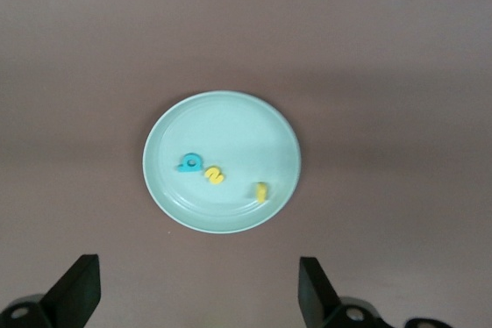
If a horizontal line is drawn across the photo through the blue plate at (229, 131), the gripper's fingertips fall below it.
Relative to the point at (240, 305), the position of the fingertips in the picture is higher.
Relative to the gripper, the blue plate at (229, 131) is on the right.
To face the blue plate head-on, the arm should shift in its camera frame up.
